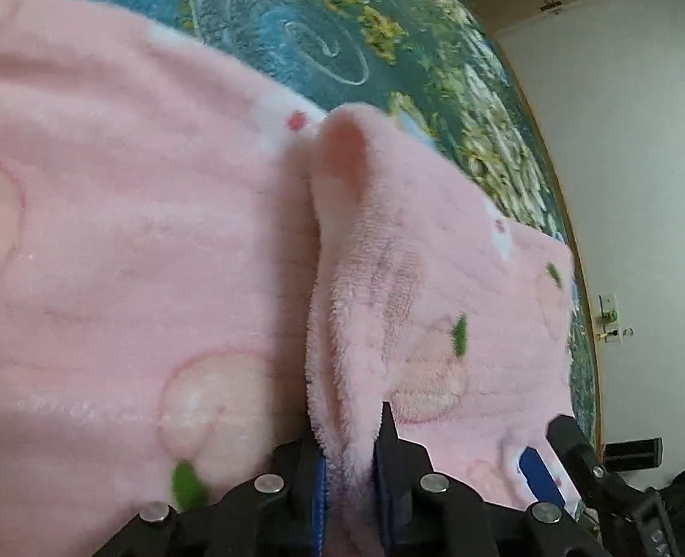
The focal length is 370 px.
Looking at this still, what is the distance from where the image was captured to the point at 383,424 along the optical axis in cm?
9.9

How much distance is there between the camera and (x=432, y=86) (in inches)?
13.80

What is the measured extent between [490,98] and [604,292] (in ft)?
5.234

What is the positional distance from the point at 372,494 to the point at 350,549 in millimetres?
23

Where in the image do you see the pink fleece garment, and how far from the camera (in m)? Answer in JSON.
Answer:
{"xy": [64, 278], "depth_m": 0.068}

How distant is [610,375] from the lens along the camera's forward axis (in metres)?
1.520

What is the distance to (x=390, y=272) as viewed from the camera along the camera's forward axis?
0.377 feet

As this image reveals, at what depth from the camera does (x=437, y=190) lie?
0.452 feet

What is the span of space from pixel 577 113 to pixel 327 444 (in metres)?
2.534

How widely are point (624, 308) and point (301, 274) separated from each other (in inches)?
80.77

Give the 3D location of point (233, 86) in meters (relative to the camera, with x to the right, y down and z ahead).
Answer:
(-0.037, -0.068, 0.113)

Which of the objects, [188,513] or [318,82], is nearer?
[188,513]

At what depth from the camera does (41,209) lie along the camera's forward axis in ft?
0.216

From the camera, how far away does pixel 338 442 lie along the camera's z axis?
0.300 ft

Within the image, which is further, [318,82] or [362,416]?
[318,82]

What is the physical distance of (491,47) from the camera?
89.5 centimetres

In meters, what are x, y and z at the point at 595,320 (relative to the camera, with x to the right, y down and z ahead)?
(1.346, 0.185, 1.628)

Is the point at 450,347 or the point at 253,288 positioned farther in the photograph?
the point at 450,347
